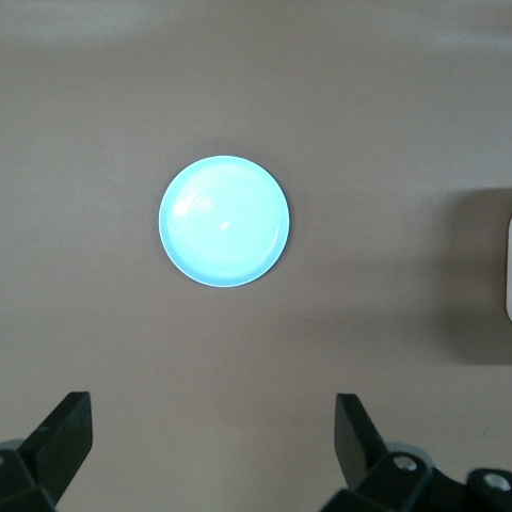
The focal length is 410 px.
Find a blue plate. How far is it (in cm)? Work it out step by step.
Pixel: (225, 218)
Edges: (224, 156), (224, 286)
Size in the image = 286 - 156 = 130 px
Actual size: about 18.5 cm
Distance from the camera = focal length * actual size / size in the image = 410 * 18.5 / 130 = 58.3 cm
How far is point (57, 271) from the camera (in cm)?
62.0
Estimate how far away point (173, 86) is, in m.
0.592
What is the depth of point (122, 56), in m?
0.591
